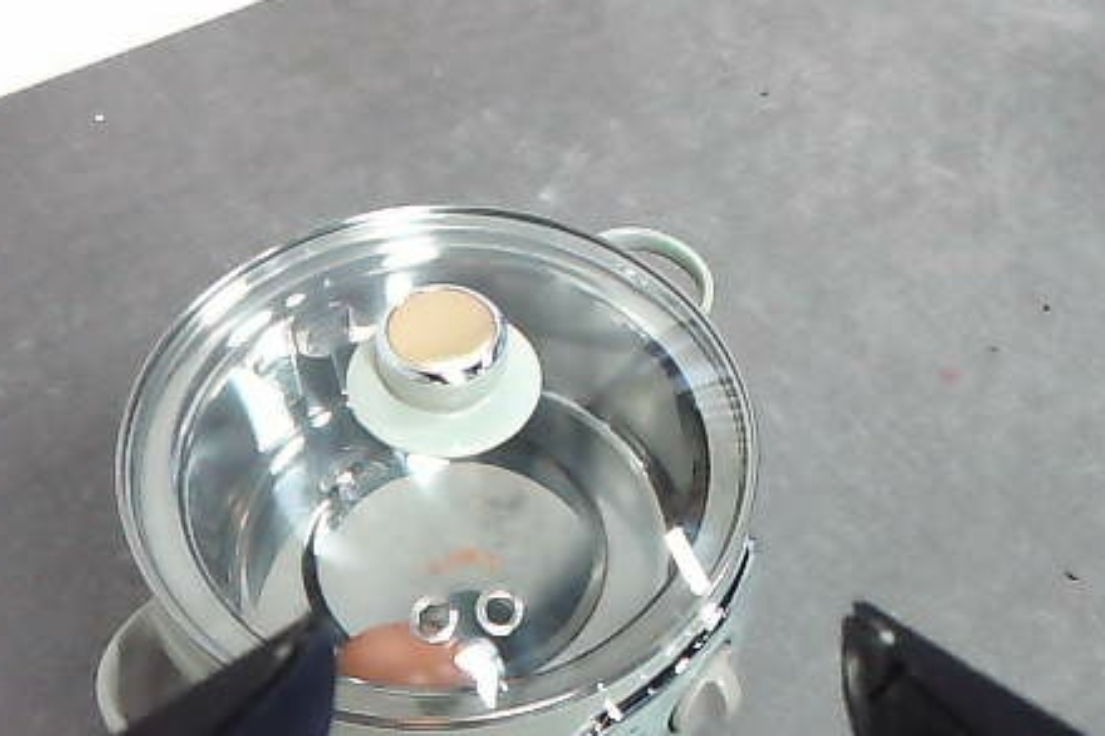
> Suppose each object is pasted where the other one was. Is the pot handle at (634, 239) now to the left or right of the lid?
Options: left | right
left
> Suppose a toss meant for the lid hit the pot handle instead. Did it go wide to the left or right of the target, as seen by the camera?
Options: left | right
right
